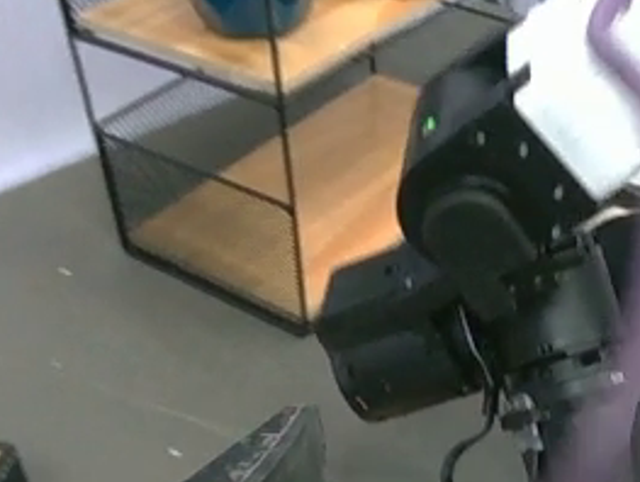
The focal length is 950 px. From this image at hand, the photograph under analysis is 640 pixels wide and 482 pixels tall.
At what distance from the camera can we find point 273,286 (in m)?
0.614

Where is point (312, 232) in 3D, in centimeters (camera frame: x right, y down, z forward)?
(-0.3, -0.5, 65.7)

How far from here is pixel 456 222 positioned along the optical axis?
32.5 centimetres

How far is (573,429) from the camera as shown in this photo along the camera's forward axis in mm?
355

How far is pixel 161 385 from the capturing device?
564 mm

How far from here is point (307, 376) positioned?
1.841ft

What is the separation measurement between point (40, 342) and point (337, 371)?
0.263 metres

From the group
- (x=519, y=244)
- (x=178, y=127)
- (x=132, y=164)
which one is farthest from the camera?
(x=178, y=127)

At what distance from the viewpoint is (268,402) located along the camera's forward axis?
1.792ft

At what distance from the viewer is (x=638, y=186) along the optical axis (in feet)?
2.088

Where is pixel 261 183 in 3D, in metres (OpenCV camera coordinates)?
(-0.040, -0.040, 0.703)

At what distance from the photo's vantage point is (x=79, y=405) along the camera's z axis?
0.556 meters

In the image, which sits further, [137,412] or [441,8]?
[441,8]

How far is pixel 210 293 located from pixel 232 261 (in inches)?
0.99

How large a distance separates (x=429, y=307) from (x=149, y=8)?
293mm

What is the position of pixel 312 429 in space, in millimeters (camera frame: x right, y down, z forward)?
(-1, 28, 141)

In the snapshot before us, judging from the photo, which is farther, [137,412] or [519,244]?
[137,412]

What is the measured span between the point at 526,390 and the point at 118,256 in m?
0.371

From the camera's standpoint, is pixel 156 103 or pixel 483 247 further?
pixel 156 103

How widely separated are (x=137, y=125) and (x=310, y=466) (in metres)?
0.662

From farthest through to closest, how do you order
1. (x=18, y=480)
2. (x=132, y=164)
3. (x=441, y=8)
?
(x=132, y=164) → (x=441, y=8) → (x=18, y=480)

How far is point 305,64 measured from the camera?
0.519 meters

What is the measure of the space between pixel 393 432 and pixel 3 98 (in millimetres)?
412
